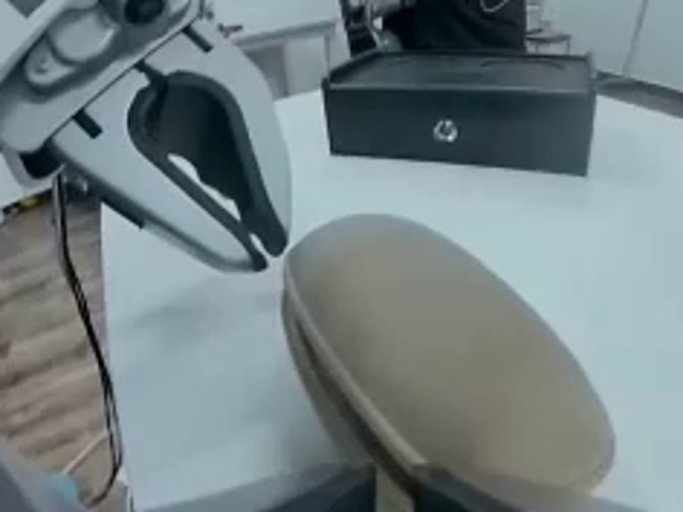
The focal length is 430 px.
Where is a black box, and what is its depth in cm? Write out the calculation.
Location: (455, 117)
Edge pixels: (321, 94), (595, 118)
Size in pixels = √((595 - 321)² + (118 - 94)²) = 275 px
Actual size ≈ 24.5 cm
Depth = focal length · actual size / size in pixels = 430 · 24.5 / 275 = 38.3 cm
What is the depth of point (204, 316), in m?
0.25
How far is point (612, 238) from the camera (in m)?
0.30
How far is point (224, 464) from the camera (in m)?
0.17
